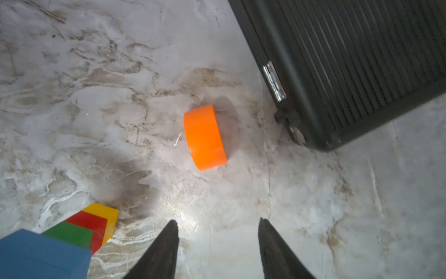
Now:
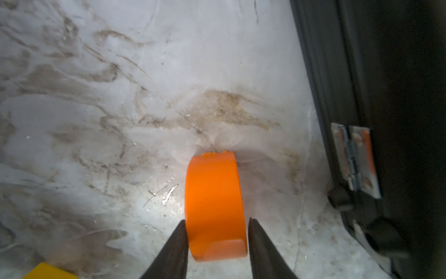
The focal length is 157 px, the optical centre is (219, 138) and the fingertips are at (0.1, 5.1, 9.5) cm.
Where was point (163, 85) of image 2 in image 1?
[168, 70]
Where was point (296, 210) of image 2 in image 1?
[262, 138]
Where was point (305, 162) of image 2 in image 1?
[261, 105]
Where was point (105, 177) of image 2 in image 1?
[136, 134]
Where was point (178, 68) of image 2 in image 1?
[176, 58]
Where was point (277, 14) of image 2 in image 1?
[229, 21]
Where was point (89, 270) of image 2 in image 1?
[127, 204]
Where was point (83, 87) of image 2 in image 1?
[121, 78]
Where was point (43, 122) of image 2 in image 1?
[96, 103]
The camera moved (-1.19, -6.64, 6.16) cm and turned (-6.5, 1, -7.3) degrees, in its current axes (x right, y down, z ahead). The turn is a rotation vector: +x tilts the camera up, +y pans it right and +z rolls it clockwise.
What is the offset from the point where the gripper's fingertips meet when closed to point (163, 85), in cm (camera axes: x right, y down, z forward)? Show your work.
In image 1: (168, 70)
Lens distortion: small
Without the rotation = (168, 70) rotated by (6.5, -1, 7.3) degrees = (173, 41)
Parallax in y = 41 - 85 = -44 px
Pixels from centre = 41 - 138 = -97 px
Depth = (focal length * move down - pixels from centre * move ahead) / parallax = (157 * (-6.64) - (-97) * 6.16) / (-44) = (-1042.48 - (-597.52)) / (-44) = -444.96 / (-44) = 10.1 cm
Right of the camera ≈ -3.6 cm
Down from the camera ≈ -3.1 cm
Offset = (right, down, depth) - fingertips = (-3.6, -3.1, 10.1) - (0.1, 5.1, 9.5) = (-3.7, -8.2, 0.6) cm
Between the fingers? no
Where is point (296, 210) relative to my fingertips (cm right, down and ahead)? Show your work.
In image 1: (262, 138)
Lens distortion: small
Without the rotation = (262, 138) rotated by (6.5, -1, 7.3) degrees = (260, 126)
Parallax in y = 126 - 210 = -84 px
Pixels from centre = 126 - 138 = -12 px
Depth = (focal length * move down - pixels from centre * move ahead) / parallax = (157 * (-6.64) - (-12) * 6.16) / (-84) = (-1042.48 - (-73.92)) / (-84) = -968.56 / (-84) = 11.5 cm
Right of the camera ≈ 5.6 cm
Down from the camera ≈ 4.9 cm
Offset = (right, down, depth) - fingertips = (5.6, 4.9, 11.5) - (0.1, 5.1, 9.5) = (5.5, -0.2, 2.0) cm
Between the fingers? no
